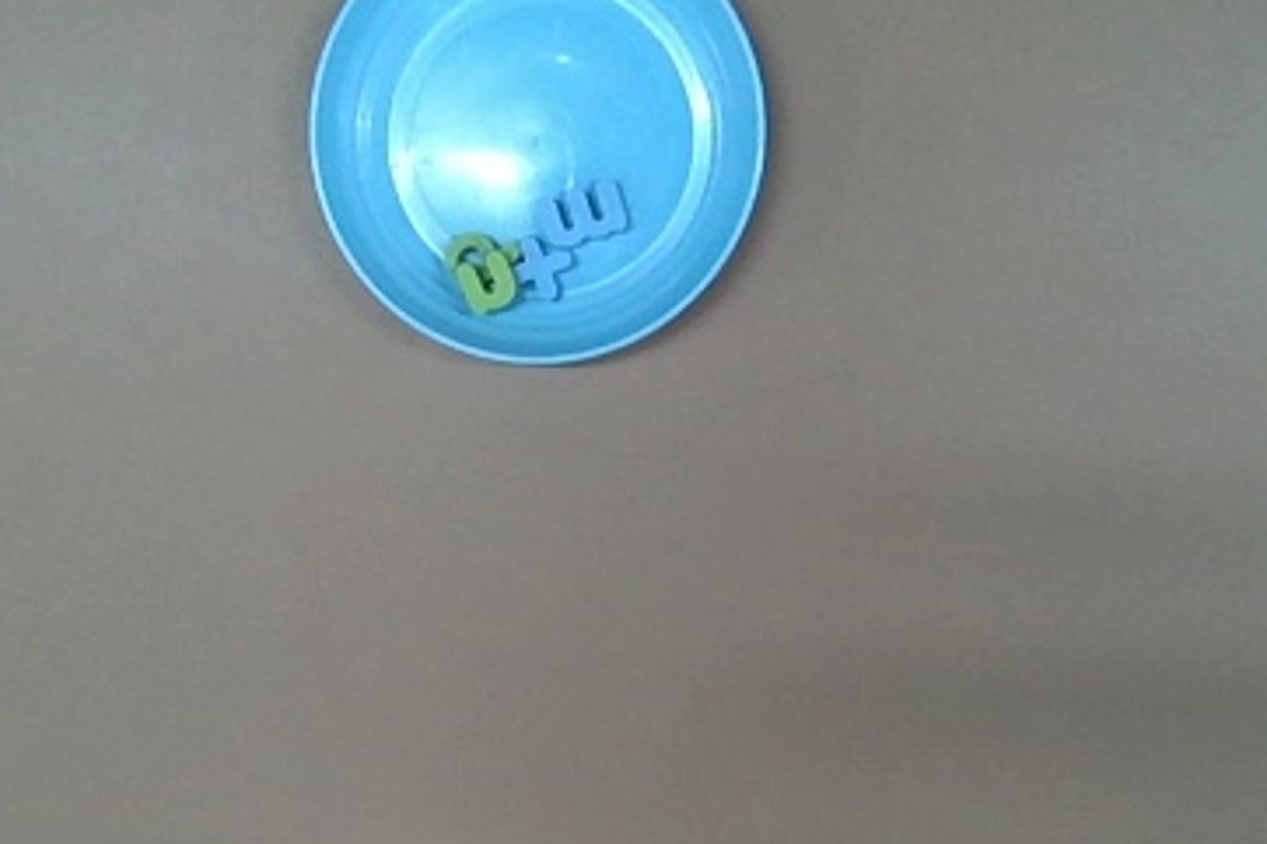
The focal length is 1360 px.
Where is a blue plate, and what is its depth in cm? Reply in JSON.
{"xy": [540, 131], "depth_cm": 61.0}
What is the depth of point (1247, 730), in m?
0.637
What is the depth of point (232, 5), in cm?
61.2
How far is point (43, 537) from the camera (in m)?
0.656
